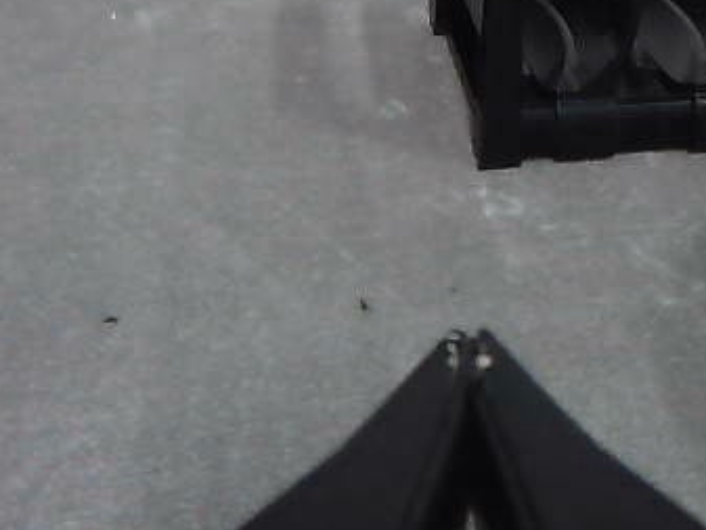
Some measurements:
How much distance separates the camera from the rack @ (621, 55)? No need to be exact.
Somewhere near 35 centimeters.
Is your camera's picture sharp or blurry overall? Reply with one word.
Blurry
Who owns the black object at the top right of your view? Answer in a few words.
Can't tell from the photo.
Distance of the spot at pixel (174, 200) from the lens? No need to be exact.
It's 33 centimeters away.
Which is closer to where the photo was taken from, the spot at pixel (629, 363) or the spot at pixel (21, 109)?
It's the spot at pixel (629, 363).
How far is the rack @ (621, 55) to the spot at pixel (629, 363)? No need to be exact.
Roughly 14 centimeters in a straight line.
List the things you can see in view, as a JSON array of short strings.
["black rack-like object with curved dividers", "dark gripper fingers", "grey surface", "small dark specks"]
